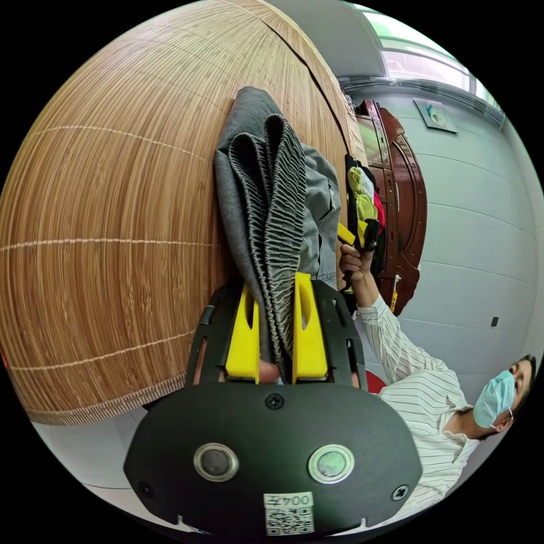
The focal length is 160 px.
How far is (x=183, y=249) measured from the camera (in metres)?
0.116

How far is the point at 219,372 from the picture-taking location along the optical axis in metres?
0.060

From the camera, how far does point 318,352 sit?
0.226 feet

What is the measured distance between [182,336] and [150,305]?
1.57 inches

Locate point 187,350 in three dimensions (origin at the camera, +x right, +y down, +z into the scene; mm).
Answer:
(-78, 67, 125)

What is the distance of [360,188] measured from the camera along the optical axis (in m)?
0.757

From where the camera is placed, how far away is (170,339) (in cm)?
11.1

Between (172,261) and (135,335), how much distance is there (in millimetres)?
64

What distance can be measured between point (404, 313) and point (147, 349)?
2.025 meters

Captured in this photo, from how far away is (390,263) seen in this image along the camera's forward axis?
4.076 feet

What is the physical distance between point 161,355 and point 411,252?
189.4 centimetres

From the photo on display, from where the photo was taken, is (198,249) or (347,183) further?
(347,183)

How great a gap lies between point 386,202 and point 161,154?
5.621 feet

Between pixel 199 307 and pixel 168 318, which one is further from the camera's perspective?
pixel 199 307

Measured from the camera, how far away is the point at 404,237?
124.7cm

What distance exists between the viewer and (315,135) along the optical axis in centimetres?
34.0

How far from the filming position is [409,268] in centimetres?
126.2

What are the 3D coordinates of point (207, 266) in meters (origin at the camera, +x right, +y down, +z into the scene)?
(-0.059, -0.009, 0.137)

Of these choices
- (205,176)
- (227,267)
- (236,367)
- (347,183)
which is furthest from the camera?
(347,183)

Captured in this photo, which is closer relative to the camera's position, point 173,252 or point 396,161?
point 173,252

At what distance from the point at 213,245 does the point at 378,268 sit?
113.3 centimetres

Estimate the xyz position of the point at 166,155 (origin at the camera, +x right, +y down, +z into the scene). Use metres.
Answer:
(-0.083, -0.095, 0.086)

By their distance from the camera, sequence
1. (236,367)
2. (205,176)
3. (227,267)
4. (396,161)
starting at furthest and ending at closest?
(396,161), (227,267), (205,176), (236,367)
